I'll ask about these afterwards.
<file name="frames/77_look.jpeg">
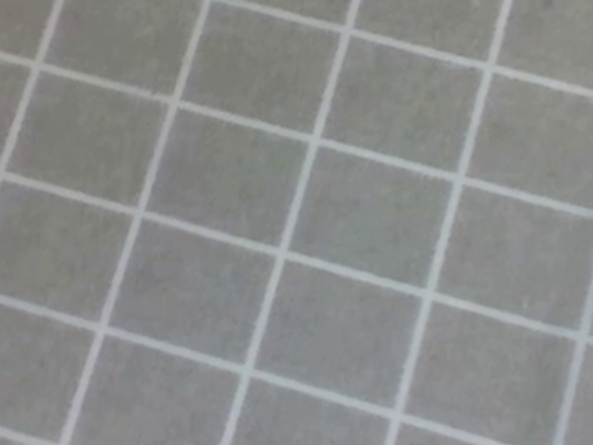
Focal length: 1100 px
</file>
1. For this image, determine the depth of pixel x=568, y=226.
about 35.0 cm
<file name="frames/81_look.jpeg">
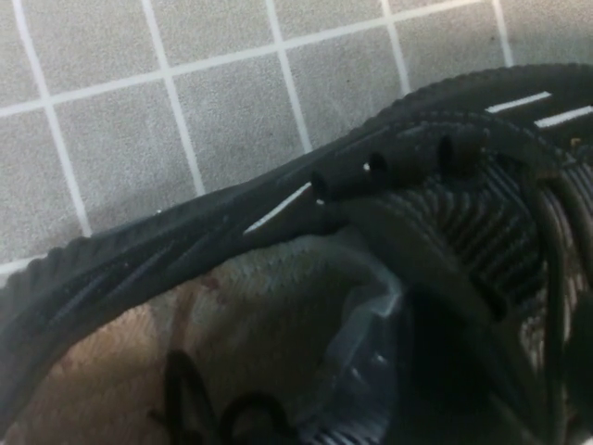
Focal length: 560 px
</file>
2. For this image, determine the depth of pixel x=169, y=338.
about 16.9 cm
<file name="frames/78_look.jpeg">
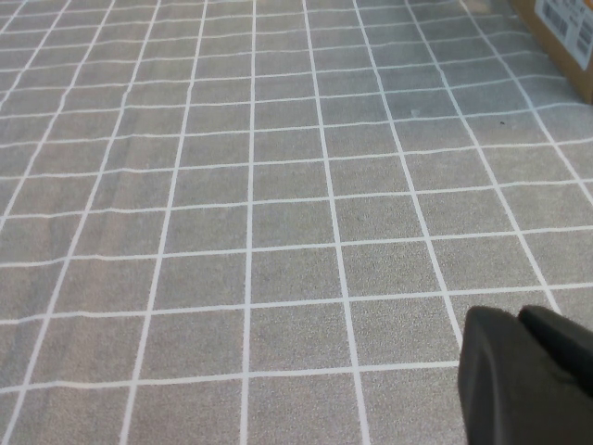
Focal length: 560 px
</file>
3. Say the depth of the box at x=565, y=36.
about 41.1 cm
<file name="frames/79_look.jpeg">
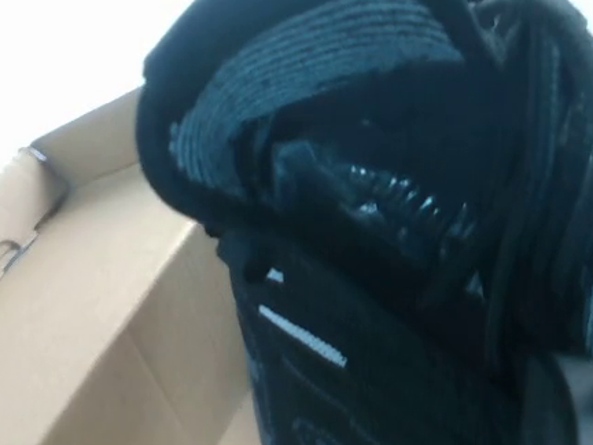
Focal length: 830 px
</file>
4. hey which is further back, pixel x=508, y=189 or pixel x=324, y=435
pixel x=324, y=435
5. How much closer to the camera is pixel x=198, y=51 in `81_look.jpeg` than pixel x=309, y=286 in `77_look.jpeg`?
16.2 cm
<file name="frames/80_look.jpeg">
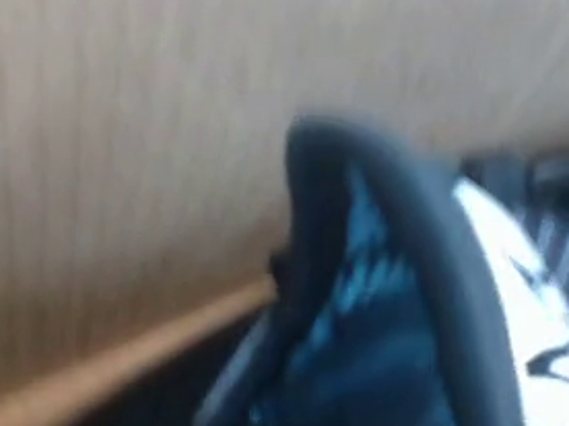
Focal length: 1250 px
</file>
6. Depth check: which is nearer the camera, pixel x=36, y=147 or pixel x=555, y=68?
pixel x=36, y=147
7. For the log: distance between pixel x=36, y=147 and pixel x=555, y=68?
about 9.4 cm
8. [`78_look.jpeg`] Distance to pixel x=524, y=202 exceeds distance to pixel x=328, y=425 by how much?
about 9.3 cm
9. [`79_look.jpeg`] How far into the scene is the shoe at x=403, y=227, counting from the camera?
about 13.1 cm
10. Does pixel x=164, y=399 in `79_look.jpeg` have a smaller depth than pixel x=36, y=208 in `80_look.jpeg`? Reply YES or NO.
NO
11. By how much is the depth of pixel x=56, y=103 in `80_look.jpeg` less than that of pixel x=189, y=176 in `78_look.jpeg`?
22.2 cm
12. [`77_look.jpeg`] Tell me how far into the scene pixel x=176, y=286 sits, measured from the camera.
about 35.0 cm
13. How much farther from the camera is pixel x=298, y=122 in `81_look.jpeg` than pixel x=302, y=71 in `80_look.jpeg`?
3.4 cm
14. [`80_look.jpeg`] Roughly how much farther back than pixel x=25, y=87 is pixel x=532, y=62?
about 6.3 cm
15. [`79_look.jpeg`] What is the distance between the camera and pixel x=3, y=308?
about 47.0 cm
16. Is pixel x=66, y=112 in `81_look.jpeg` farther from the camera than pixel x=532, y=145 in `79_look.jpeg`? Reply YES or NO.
YES
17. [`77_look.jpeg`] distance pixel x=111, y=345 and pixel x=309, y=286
about 6.5 cm
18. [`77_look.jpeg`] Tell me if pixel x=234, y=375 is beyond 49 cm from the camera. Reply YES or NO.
NO
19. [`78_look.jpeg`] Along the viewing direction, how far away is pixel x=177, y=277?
about 29.5 cm
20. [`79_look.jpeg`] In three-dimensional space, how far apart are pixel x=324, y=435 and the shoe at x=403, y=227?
about 3.9 cm
